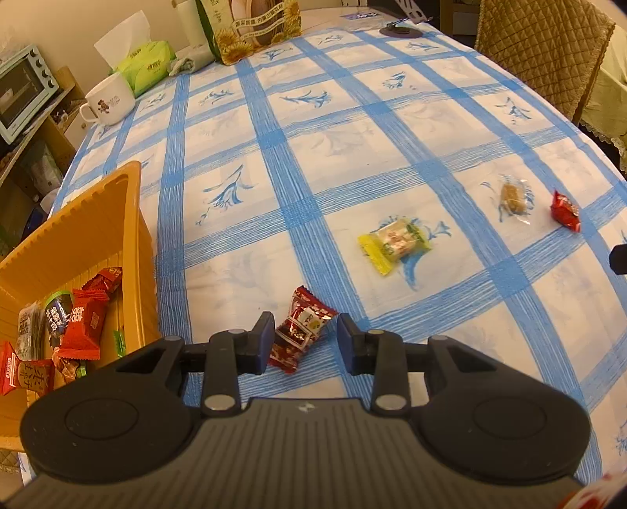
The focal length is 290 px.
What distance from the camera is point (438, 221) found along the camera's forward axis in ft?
0.659

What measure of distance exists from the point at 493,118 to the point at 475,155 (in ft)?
0.286

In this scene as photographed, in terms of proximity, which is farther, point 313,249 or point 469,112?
point 469,112

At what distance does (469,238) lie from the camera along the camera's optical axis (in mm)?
189

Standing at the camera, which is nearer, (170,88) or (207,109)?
(207,109)

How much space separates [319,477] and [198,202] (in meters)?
0.255

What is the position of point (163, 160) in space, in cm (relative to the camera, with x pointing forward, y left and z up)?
(31.2, 17.1, 10.4)

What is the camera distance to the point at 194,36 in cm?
54.4

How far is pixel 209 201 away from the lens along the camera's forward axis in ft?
0.836

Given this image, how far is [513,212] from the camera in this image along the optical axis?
7.54 inches

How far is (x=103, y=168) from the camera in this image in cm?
34.6

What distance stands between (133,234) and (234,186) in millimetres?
118

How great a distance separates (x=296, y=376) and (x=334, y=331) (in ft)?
0.119

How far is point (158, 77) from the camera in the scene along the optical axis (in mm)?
492

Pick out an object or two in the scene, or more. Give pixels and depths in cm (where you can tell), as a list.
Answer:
- orange basket (98, 231): 22.0 cm
- dark red candy packet (301, 329): 16.3 cm
- yellow-green candy (394, 244): 18.6 cm
- white mug (110, 100): 38.8 cm
- clear-wrapped brown candy (511, 196)
- tissue pack (147, 67): 46.0 cm

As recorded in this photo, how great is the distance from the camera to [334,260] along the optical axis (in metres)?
0.199

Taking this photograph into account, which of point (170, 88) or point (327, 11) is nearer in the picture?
point (170, 88)

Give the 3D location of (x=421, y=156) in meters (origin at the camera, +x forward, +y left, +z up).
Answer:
(0.239, -0.104, 0.082)
